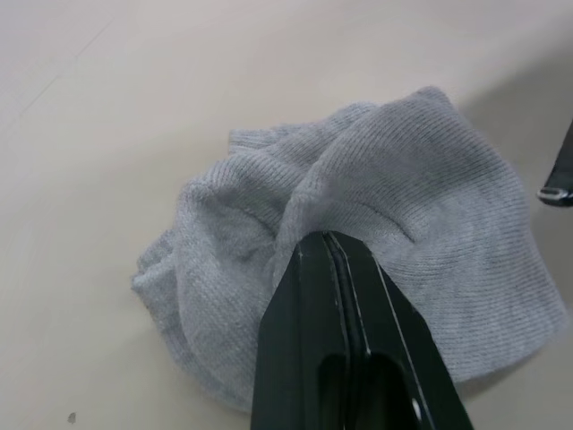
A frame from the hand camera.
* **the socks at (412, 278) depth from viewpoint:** 8.9 cm
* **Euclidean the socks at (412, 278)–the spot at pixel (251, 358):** 4.4 cm
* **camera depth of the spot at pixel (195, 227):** 9.2 cm
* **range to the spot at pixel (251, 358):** 7.6 cm
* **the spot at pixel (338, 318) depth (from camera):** 6.1 cm
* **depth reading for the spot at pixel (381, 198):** 9.8 cm
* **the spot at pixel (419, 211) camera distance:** 9.7 cm
